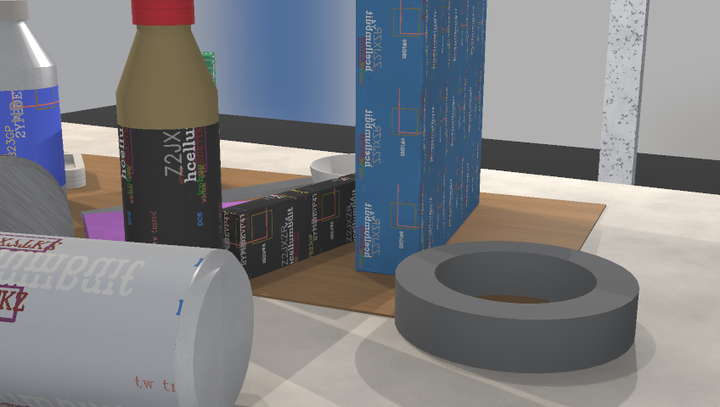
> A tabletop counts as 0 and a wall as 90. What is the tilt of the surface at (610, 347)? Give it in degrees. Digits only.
90
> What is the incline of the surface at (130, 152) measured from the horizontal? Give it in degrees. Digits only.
90
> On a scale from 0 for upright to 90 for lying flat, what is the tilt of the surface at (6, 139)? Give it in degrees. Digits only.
0
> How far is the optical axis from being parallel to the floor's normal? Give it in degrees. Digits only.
76
